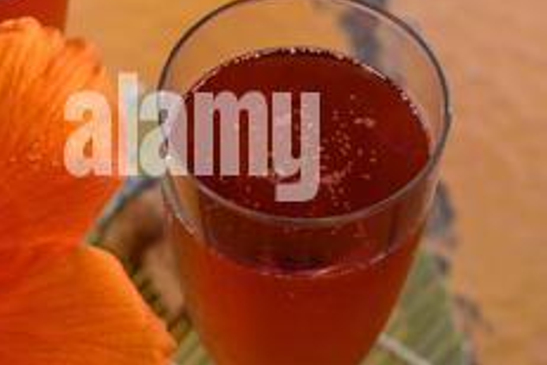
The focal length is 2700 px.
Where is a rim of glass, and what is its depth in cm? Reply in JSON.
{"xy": [356, 5], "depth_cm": 61.3}
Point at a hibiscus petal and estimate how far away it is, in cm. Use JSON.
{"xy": [5, 138], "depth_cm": 55.3}
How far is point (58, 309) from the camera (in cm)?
55.0
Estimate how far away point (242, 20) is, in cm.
61.6
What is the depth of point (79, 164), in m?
0.550
